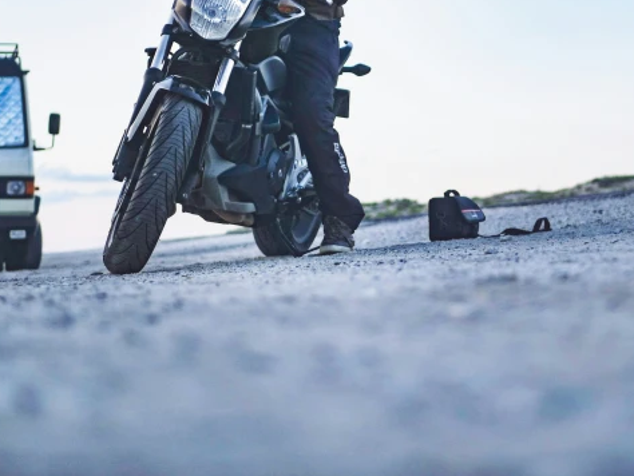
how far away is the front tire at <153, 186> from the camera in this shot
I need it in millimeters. It's about 4609 mm away.
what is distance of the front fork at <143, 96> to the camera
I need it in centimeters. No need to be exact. The depth is 484 cm.
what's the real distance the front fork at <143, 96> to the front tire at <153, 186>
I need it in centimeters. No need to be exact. Somewhere around 37 cm.
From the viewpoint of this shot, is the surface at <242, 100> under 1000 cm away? Yes
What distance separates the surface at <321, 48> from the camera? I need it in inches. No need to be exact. That's 217 in.
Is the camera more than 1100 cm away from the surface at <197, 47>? No
